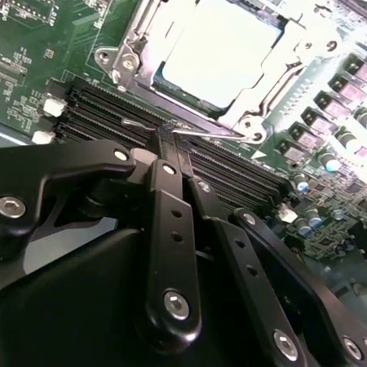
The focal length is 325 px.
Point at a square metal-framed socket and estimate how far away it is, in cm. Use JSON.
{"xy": [127, 53], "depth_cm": 15.5}
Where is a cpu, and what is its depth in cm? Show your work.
Location: (224, 44)
Opposite edges: (196, 96), (244, 11)
Span in pixels = √((244 - 196)² + (96 - 11)²) = 98 px
True span ≈ 4.3 cm
Depth = focal length · true span / span in pixels = 325 · 4.3 / 98 = 14.3 cm
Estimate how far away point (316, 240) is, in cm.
22.6
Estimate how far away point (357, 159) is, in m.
0.186
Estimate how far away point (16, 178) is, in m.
0.080
